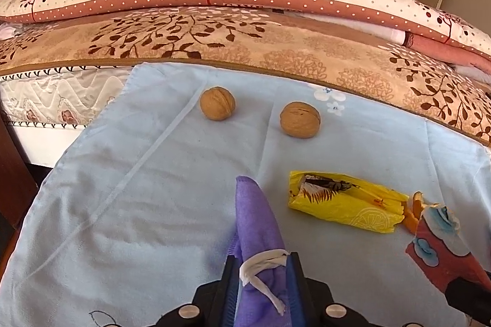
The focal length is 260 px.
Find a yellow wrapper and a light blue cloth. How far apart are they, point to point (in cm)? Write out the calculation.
Yellow wrapper: at (333, 197), depth ≈ 17.9 cm
Light blue cloth: at (129, 224), depth ≈ 16.8 cm
Difference across the image ≈ 14.5 cm
Depth difference = 17.9 - 16.8 = 1.1 cm
Total distance = √(difference across the image² + depth difference²) = √(14.5² + 1.1²) = 14.5 cm
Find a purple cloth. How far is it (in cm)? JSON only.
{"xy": [259, 322], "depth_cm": 12.0}
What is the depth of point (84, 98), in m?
0.45
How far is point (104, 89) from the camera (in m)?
0.43
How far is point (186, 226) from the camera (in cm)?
17.5
